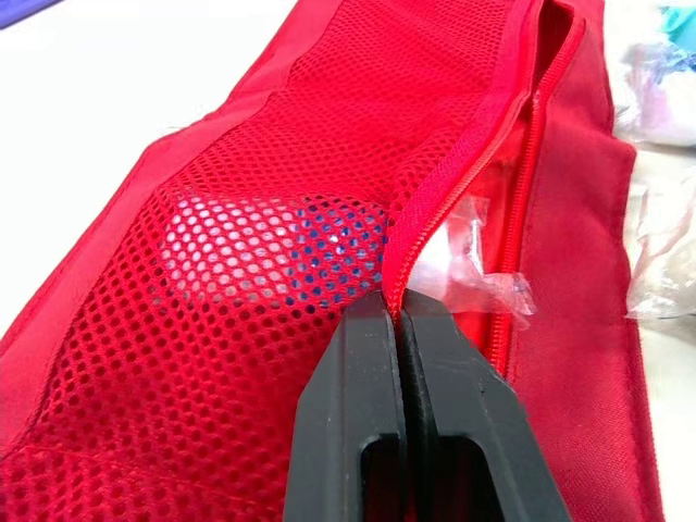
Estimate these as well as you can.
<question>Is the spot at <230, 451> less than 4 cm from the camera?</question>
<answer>No.</answer>
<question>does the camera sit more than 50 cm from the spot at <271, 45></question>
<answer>No.</answer>
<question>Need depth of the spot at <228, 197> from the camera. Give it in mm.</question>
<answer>The depth is 121 mm.</answer>
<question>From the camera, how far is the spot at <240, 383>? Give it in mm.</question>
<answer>About 92 mm.</answer>
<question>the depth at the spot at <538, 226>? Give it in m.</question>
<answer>Its depth is about 0.125 m.</answer>
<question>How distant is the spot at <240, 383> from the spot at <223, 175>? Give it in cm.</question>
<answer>Close to 6.6 cm.</answer>
